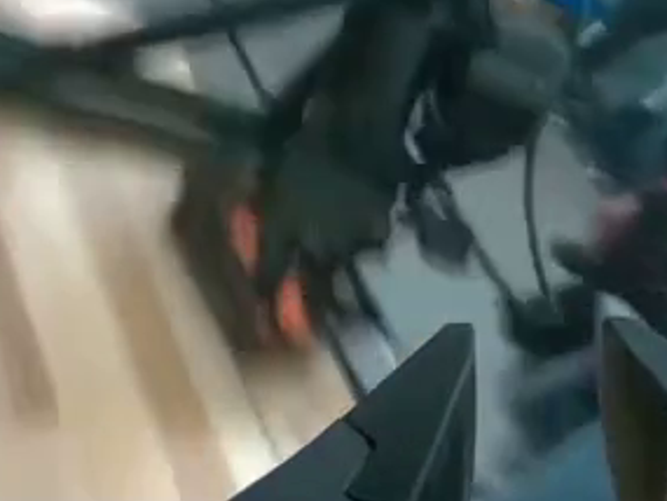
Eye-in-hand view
**Quick one: depth of the point at (71, 141)? Round it.**
Roughly 0.52 m from the viewpoint.

**Please estimate how far the point at (8, 312) lies from the point at (143, 286). Round it.**
That's roughly 0.09 m.

**Give an estimate of the distance between the point at (644, 394) and the point at (129, 122). Round it.**
My estimate is 0.54 m.

